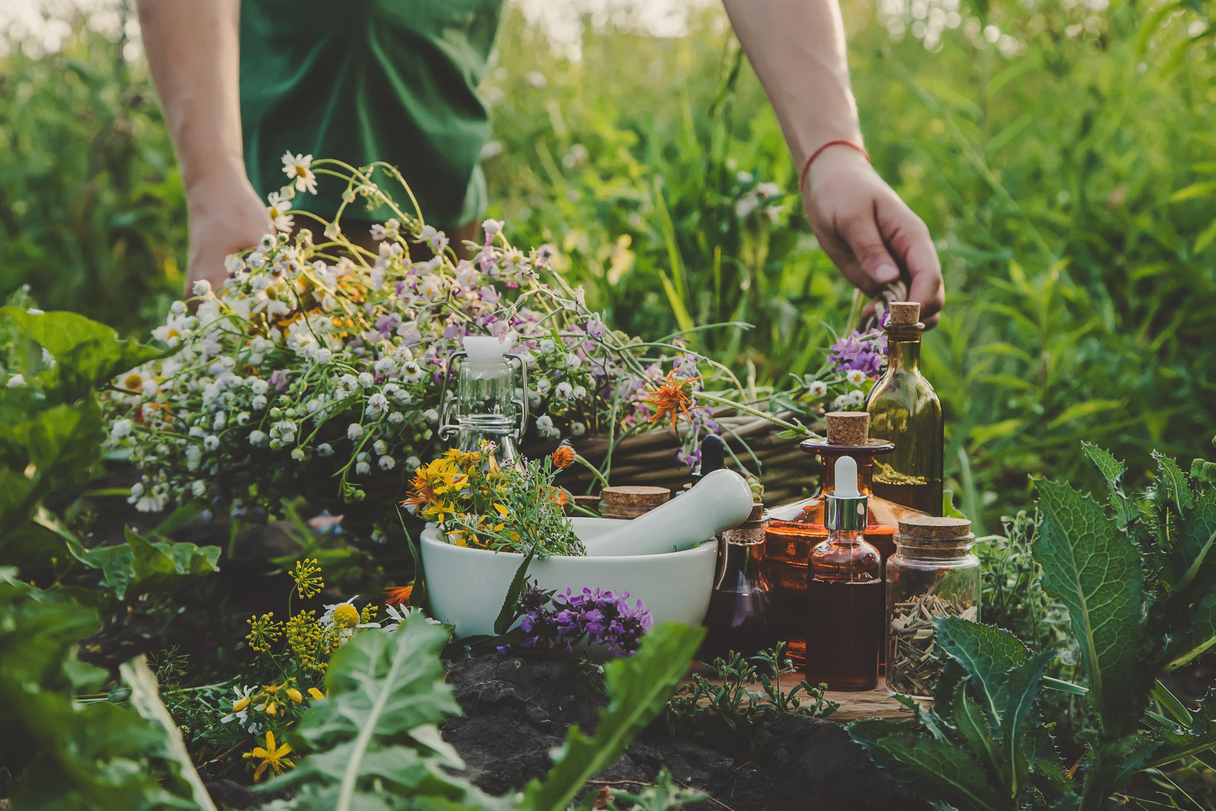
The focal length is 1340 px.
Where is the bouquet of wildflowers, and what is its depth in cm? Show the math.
Position in the image: (360, 359)
Opposite edges: (107, 407), (705, 359)
Size in pixels = √((705 - 107)² + (407 - 359)²) = 600 px
True size ≈ 34.8 cm
Distance from the camera = focal length × true size / size in pixels = 1340 × 34.8 / 600 = 77.7 cm
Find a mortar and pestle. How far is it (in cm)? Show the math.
Position in the image: (611, 559)
Opposite edges: (428, 591), (747, 516)
Size in pixels = √((747 - 428)² + (591 - 516)²) = 328 px
True size ≈ 16.1 cm
Distance from the camera = focal length × true size / size in pixels = 1340 × 16.1 / 328 = 65.8 cm
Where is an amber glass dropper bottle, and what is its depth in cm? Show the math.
Position in the image: (845, 595)
Opposite edges: (843, 689), (848, 456)
Size in pixels = √((848 - 843)² + (689 - 456)²) = 233 px
True size ≈ 11.6 cm
Distance from the camera = focal length × true size / size in pixels = 1340 × 11.6 / 233 = 66.7 cm
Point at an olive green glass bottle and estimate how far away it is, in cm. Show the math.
Position in the image: (907, 418)
Opposite edges: (900, 302), (915, 508)
Size in pixels = √((915 - 900)² + (508 - 302)²) = 207 px
True size ≈ 11.4 cm
Distance from the camera = focal length × true size / size in pixels = 1340 × 11.4 / 207 = 73.8 cm
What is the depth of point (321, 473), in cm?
77.7
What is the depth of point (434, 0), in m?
1.046
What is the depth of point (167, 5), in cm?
85.8
